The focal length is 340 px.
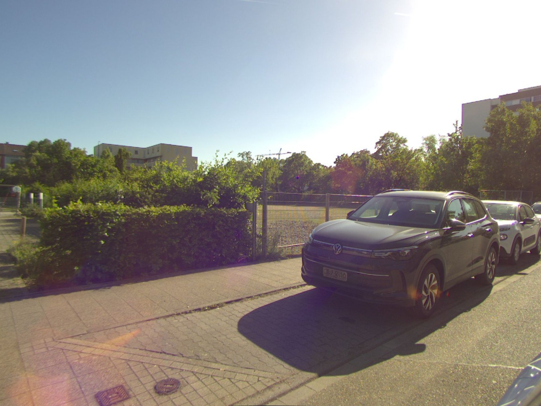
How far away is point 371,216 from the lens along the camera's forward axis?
559 centimetres

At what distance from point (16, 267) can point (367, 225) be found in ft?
21.1

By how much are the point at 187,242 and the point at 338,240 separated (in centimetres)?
319

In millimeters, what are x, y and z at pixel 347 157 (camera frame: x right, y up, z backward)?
(15818, 9098, -69502)

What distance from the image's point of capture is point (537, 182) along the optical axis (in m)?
27.1

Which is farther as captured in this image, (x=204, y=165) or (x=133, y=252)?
(x=204, y=165)

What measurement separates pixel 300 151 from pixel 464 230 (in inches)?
2860

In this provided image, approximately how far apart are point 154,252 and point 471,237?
5217 millimetres

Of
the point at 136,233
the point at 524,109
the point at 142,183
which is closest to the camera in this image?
the point at 136,233

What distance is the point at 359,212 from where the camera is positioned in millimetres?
5899

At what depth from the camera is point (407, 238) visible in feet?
13.7

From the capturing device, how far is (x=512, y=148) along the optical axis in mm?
27151

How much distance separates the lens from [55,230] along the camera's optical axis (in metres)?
5.32

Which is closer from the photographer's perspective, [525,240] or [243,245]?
[243,245]

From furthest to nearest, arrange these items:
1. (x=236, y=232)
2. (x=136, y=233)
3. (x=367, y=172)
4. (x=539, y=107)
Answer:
1. (x=367, y=172)
2. (x=539, y=107)
3. (x=236, y=232)
4. (x=136, y=233)

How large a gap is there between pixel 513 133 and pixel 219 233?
111ft

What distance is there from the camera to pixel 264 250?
7.75 meters

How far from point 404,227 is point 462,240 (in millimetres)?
1105

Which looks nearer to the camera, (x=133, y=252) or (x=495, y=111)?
(x=133, y=252)

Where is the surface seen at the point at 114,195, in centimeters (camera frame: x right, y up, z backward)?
(-442, 22, -950)

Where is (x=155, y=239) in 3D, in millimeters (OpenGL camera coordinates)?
(-2091, -627, -6097)

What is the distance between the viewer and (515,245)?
7843mm

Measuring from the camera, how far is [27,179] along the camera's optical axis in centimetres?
4989
